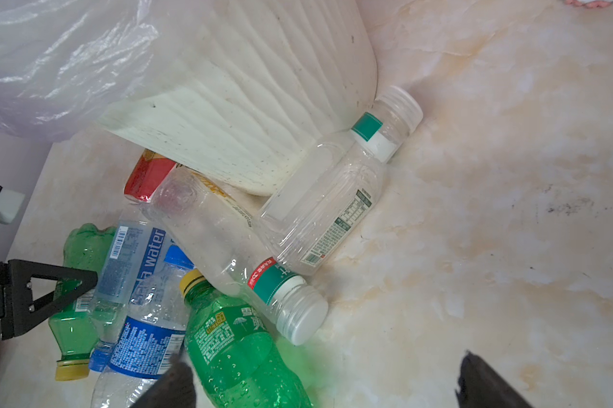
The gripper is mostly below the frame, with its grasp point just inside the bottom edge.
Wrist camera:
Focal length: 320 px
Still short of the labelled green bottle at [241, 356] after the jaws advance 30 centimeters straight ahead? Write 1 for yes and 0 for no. 0
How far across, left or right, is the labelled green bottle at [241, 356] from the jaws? Measured left/right from the fingertips, the labelled green bottle at [241, 356] sits 6.7 centimeters to the left.
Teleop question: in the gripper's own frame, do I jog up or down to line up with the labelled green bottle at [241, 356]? To aim directly at the labelled green bottle at [241, 356], the end effector must shift, in its own frame, down.
